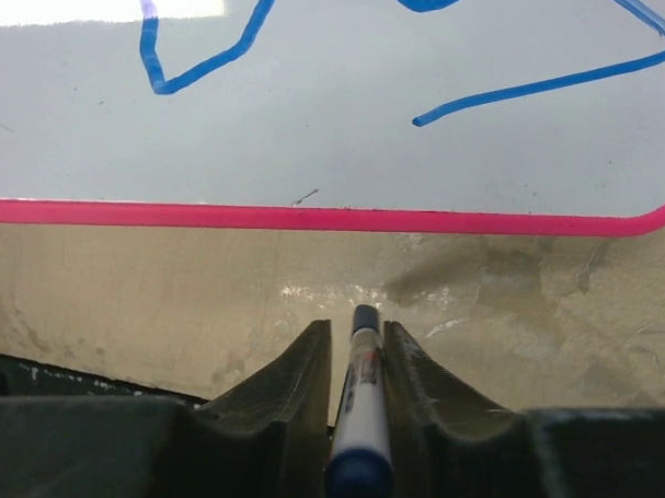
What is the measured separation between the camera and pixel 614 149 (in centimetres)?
12.6

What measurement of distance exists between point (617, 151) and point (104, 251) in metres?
0.28

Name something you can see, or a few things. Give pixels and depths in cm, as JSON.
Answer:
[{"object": "white marker", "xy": [362, 390], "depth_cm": 10.4}]

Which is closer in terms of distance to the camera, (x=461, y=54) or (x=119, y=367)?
(x=461, y=54)

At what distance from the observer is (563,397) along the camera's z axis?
18.8cm

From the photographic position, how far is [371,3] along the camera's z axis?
112mm

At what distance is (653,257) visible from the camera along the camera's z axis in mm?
162

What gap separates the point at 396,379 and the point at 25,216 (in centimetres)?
9.7

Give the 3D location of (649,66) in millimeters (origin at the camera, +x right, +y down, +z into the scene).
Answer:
(84, -49, 121)

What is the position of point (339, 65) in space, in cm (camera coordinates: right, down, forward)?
(0.2, -4.5, 11.6)

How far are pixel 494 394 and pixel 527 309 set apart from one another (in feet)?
0.14

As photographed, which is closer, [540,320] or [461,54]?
[461,54]

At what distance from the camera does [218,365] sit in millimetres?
277

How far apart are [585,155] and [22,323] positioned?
0.39 meters

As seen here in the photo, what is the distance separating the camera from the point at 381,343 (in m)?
0.14

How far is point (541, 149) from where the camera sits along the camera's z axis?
0.411ft

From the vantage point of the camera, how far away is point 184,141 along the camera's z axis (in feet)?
0.39

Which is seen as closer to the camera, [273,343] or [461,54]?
[461,54]
